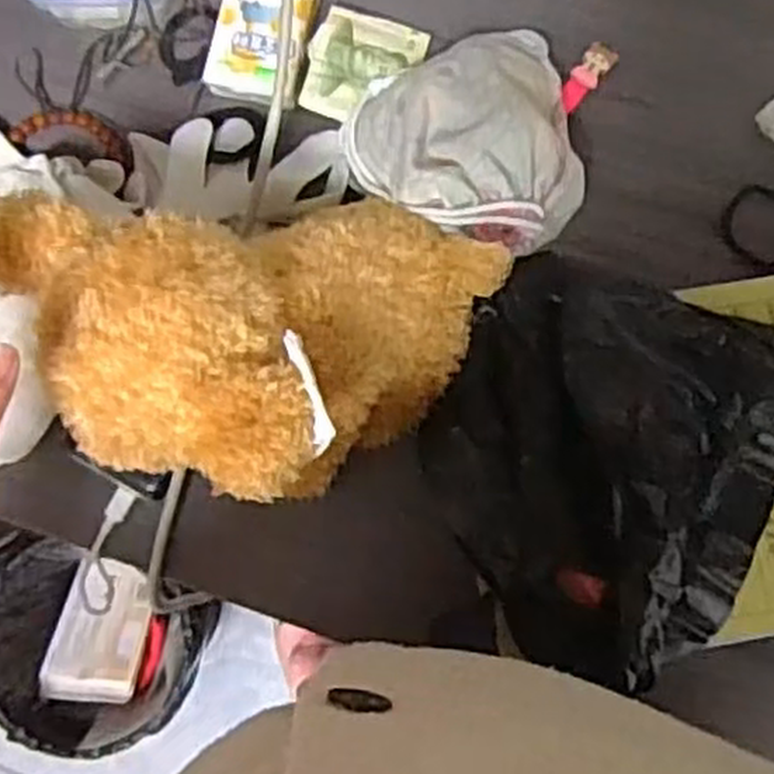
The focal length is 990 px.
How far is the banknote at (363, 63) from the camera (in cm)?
59.6
